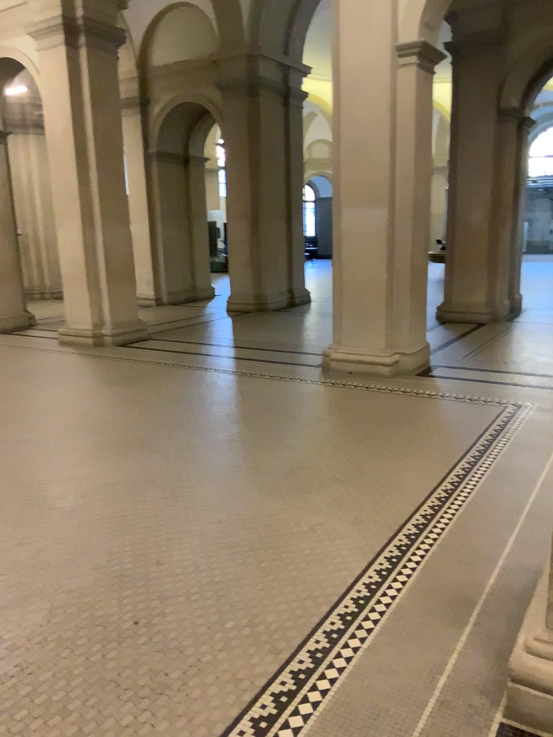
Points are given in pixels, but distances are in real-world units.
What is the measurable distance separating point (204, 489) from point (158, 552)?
2.46 ft

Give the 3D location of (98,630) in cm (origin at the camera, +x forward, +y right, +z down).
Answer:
(237, -69, 105)

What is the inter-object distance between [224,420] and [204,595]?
7.95 feet

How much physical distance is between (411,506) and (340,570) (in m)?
0.77

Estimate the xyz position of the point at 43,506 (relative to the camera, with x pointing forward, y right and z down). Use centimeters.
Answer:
(346, -132, 83)

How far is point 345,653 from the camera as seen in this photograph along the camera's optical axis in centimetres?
221

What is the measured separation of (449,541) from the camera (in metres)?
2.99

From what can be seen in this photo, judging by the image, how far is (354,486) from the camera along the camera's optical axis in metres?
3.65

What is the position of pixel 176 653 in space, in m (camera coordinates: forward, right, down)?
(2.23, -0.36, 1.07)

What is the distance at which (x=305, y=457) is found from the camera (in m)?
4.12

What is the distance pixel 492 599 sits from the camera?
8.23ft

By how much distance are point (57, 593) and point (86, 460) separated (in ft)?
5.28

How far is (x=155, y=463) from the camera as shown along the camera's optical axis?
408 centimetres

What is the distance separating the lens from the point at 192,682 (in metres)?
2.08

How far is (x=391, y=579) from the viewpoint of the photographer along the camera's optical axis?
2678 mm

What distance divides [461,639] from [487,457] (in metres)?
1.90

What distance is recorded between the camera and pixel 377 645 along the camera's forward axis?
2.26m

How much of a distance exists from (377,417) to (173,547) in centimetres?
237
